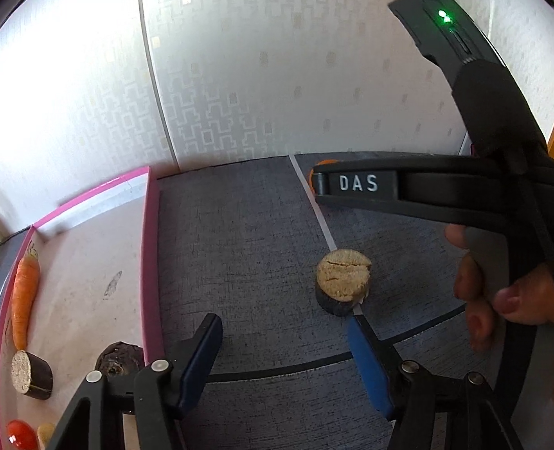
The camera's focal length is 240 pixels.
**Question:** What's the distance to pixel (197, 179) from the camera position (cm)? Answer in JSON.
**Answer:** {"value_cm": 23.4}

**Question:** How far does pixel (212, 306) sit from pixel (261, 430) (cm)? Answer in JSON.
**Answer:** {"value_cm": 7.8}

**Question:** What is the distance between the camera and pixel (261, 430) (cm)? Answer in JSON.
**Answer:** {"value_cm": 8.5}

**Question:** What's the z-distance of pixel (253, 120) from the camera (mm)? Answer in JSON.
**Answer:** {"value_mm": 224}

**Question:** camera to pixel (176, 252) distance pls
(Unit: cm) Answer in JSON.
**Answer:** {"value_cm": 16.7}

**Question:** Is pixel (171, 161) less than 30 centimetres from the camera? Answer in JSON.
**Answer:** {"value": true}

